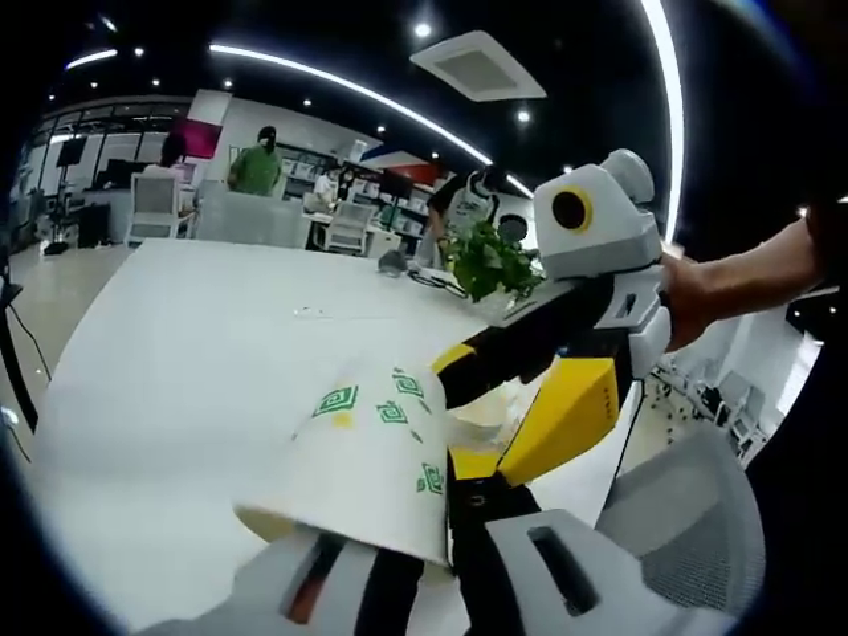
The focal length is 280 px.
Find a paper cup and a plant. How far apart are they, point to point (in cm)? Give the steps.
Paper cup: pixel (390, 453), depth ~ 6.6 cm
Plant: pixel (486, 261), depth ~ 82.9 cm
Difference across the image ~ 27.5 cm
Depth difference = 82.9 - 6.6 = 76.3 cm
Straight-line distance = sqrt(difference across the image**2 + depth difference**2) = sqrt(27.5**2 + 76.3**2) = 81.1 cm
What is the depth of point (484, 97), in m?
2.203
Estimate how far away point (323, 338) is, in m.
0.467
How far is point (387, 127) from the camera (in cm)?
467.7
